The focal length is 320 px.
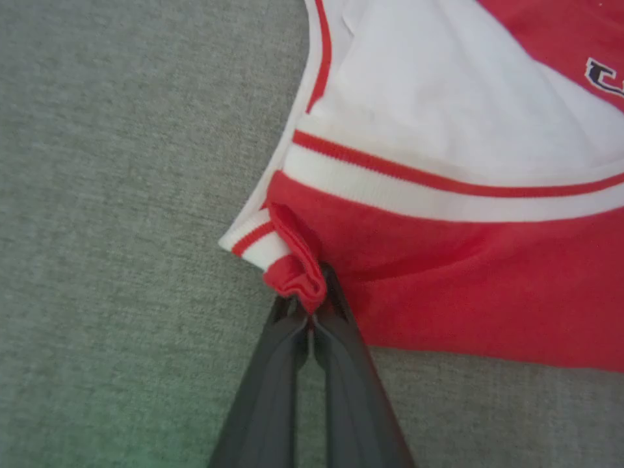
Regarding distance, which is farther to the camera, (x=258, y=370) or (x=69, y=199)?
(x=69, y=199)

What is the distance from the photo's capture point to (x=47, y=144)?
0.312ft

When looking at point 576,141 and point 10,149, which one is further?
point 576,141

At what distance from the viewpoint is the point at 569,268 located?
112 millimetres

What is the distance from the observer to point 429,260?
10.6 centimetres

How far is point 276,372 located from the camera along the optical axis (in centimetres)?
6.5

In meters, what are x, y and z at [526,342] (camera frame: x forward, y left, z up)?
(0.105, -0.072, -0.037)

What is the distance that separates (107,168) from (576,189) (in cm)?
16.6

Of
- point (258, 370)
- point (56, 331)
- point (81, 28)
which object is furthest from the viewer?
point (81, 28)

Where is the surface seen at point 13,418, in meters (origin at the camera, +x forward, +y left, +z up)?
(0.079, 0.075, -0.047)

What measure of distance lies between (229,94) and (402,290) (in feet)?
0.29

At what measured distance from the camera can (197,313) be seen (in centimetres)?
9.2

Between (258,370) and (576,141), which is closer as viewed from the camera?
(258,370)

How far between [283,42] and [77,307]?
4.47 inches

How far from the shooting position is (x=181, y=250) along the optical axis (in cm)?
9.5

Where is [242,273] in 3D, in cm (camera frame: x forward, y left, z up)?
(9.7, 2.1, -1.2)

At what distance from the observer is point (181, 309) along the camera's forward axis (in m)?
0.09

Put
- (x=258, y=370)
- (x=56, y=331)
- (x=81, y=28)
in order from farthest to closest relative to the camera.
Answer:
(x=81, y=28)
(x=56, y=331)
(x=258, y=370)

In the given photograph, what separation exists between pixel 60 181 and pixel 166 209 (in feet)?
0.10

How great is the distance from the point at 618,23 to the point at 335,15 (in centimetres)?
19.6

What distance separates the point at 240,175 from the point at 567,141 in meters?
0.13

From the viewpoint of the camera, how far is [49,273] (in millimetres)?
87

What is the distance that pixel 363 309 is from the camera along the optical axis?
98 mm
